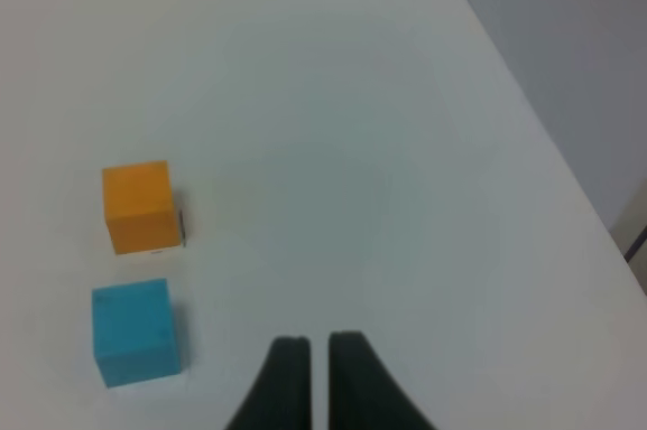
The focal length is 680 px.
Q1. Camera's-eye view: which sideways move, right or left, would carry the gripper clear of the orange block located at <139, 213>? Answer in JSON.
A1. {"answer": "right"}

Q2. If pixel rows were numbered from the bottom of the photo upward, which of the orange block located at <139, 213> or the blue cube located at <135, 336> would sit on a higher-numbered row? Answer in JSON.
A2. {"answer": "the orange block"}

